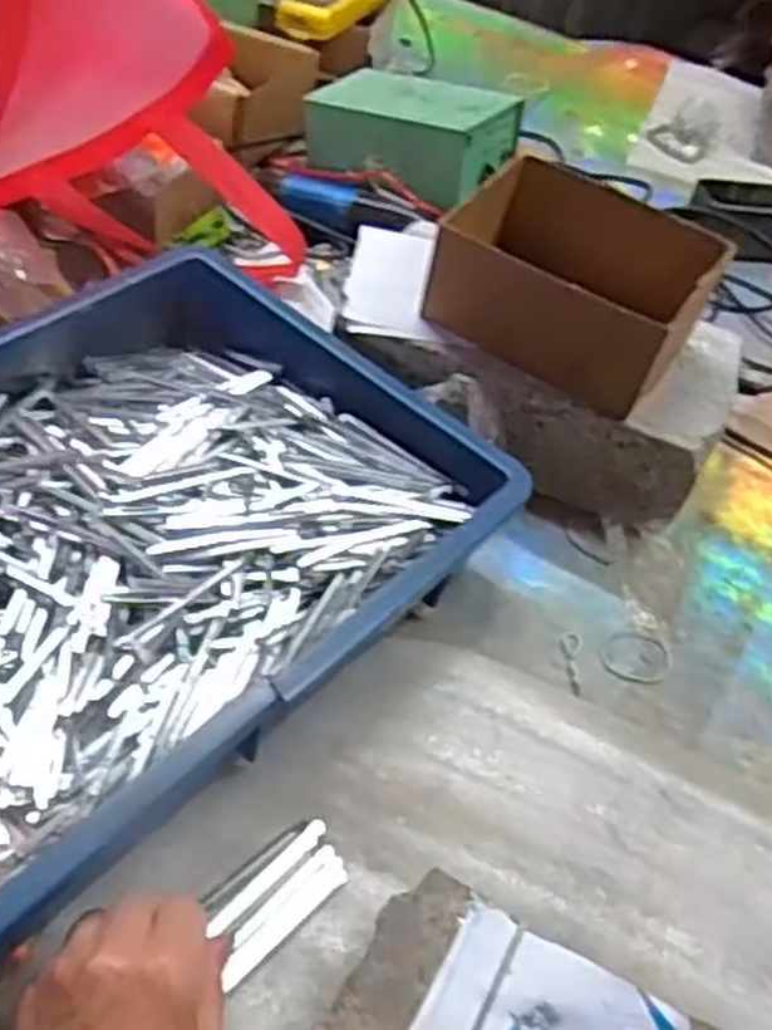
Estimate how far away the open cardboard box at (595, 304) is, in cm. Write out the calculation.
Endpoints: (446, 214), (687, 340)
True size ≈ 17.1 cm
Apparent size = √((687 − 446)² + (340 − 214)²) = 272 px
Focal length ≈ 990 px
Distance from the camera = focal length × true size ÷ apparent size = 990 × 17.1 ÷ 272 = 62.2 cm
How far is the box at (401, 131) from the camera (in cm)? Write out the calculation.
Endpoints: (305, 109), (514, 150)
True size ≈ 17.5 cm
Apparent size = √((514 − 305)² + (150 − 109)²) = 213 px
Distance from the camera = focal length × true size ÷ apparent size = 990 × 17.5 ÷ 213 = 81.3 cm
